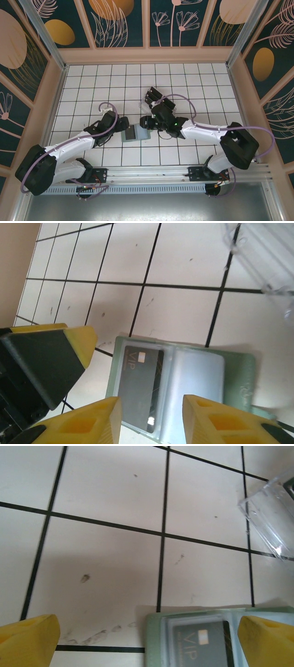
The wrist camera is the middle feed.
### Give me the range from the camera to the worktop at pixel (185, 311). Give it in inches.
7.8 in

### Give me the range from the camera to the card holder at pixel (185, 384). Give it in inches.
7.3 in

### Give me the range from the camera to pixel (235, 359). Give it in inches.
6.4 in

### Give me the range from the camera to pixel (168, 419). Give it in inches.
7.1 in

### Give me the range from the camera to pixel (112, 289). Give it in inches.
10.8 in

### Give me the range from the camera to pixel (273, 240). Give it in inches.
6.3 in

